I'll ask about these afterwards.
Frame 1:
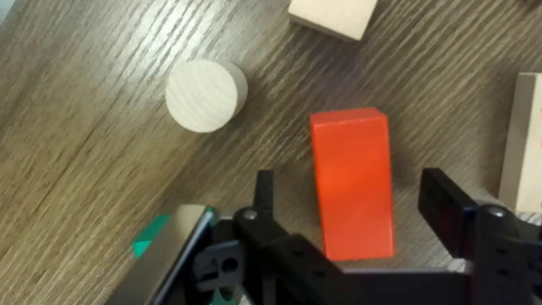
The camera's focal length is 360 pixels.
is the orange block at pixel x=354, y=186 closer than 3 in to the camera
Nope.
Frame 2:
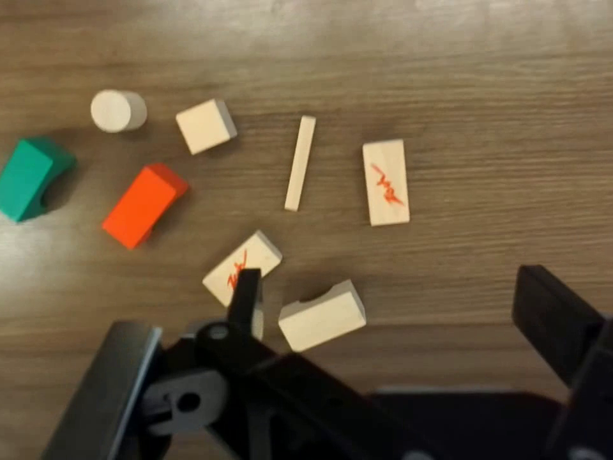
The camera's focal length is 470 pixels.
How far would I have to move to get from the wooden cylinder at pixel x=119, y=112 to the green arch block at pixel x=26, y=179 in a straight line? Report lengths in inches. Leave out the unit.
3.3
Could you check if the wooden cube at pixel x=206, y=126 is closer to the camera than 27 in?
Yep.
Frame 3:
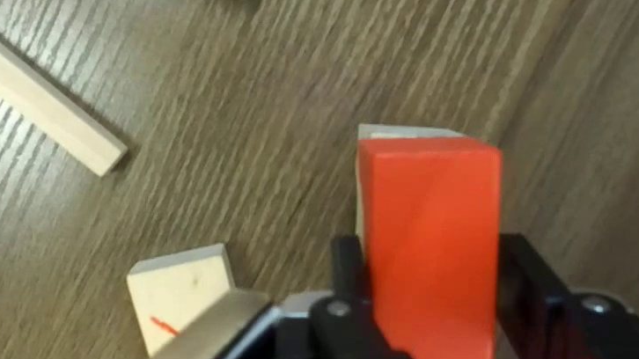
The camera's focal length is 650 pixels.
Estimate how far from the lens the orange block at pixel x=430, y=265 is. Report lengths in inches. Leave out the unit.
6.1
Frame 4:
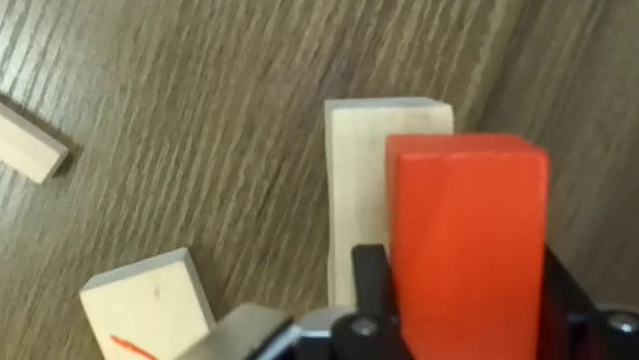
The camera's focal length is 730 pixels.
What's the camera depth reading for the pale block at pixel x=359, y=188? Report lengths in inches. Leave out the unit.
7.0
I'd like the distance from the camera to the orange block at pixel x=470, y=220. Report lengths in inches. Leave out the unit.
5.9
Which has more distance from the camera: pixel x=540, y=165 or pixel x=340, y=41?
pixel x=340, y=41
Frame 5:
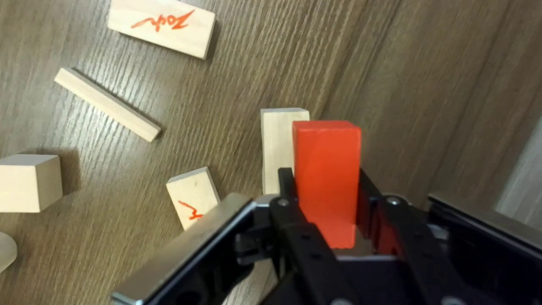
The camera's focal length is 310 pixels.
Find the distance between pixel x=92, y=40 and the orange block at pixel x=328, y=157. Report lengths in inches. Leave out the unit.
6.8
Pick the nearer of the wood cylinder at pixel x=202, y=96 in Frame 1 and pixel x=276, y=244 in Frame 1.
pixel x=276, y=244 in Frame 1
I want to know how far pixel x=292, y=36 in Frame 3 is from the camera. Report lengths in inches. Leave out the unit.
7.8
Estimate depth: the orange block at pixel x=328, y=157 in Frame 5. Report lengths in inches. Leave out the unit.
5.9
